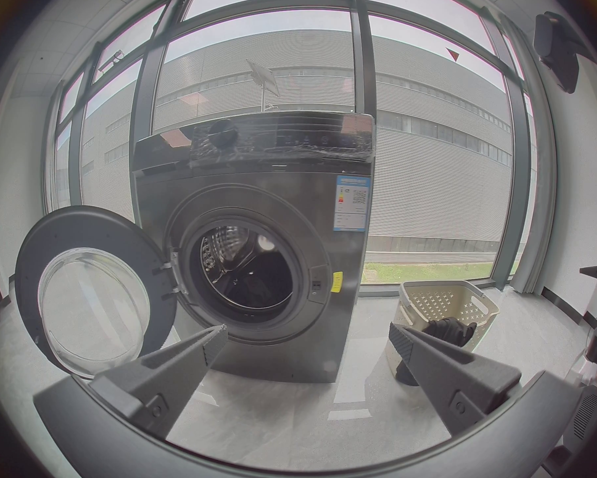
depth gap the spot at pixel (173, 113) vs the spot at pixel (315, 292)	45.9 cm.
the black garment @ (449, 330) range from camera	33.9 cm.
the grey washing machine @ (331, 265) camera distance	36.9 cm.
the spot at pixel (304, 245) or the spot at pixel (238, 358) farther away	The spot at pixel (238, 358).
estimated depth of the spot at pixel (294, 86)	77.1 cm.
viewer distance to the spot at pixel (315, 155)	29.7 cm.
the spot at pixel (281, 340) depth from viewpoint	45.6 cm.
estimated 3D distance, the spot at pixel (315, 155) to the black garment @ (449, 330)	56.6 cm.
